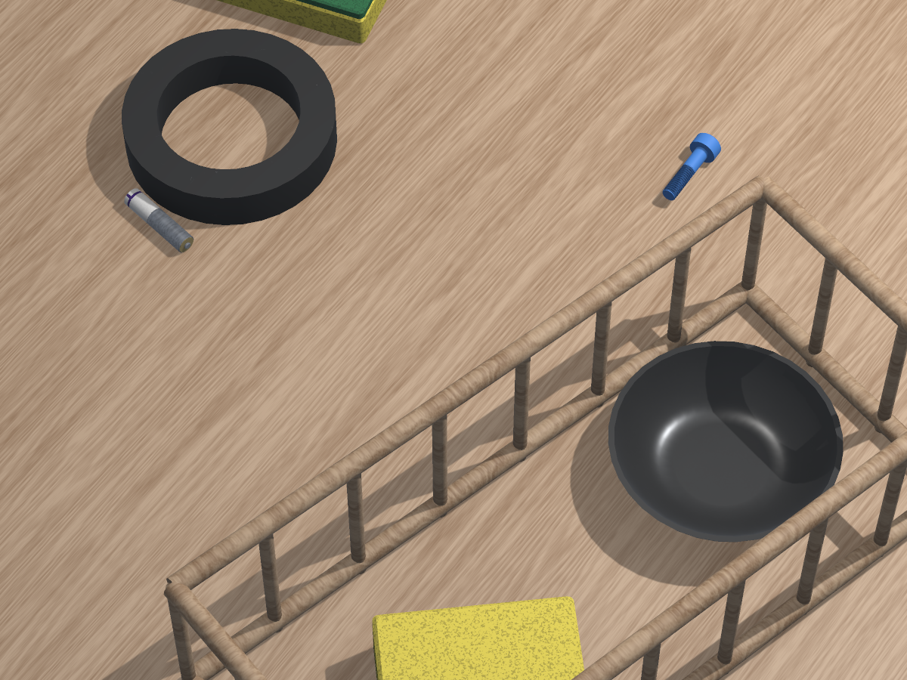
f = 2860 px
Query: Before I pick it up, is the roll of tape seen at (240, 185) wider than 0.23 feet?
Result: Yes.
Query: Checking: how far is the bowl seen at (724, 440) from my camera right now?
Result: 4.7 feet.
Query: Need depth of the roll of tape seen at (240, 185) from the camera.
Result: 4.9 feet.
